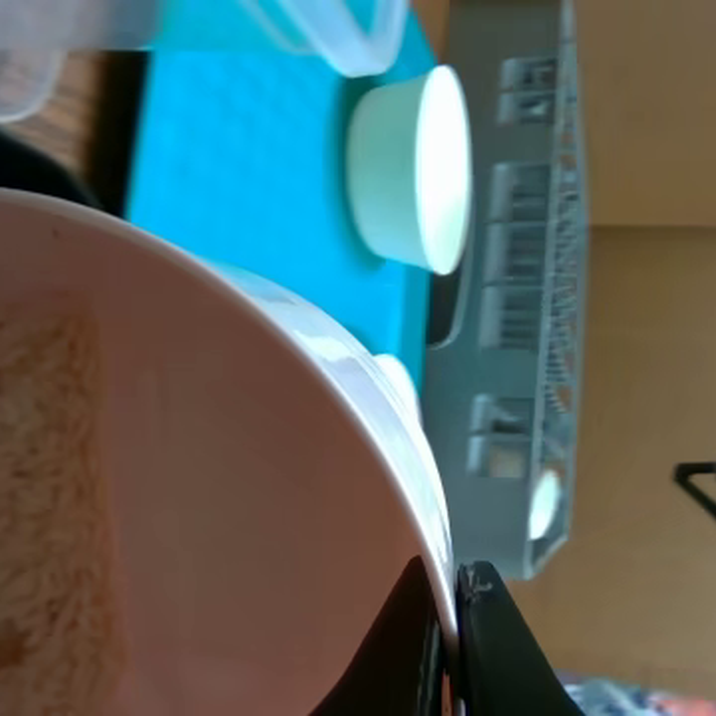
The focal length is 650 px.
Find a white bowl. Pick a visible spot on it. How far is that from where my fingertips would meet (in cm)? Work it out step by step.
Where the fingertips would meet: at (445, 588), depth ≈ 9.5 cm
White bowl: at (406, 132), depth ≈ 33.5 cm
Ahead = object depth - fingertip depth = 33.5 - 9.5 = 24.0 cm
Right of the fingertips ≈ -2.2 cm
Down from the fingertips ≈ -15.2 cm
Straight-line distance = √(ahead² + right² + down²) = √(24.0² + (-2.2)² + (-15.2)²) = 28.5 cm
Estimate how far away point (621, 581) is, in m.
1.13
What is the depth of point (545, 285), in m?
0.50
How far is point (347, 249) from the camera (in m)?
0.36
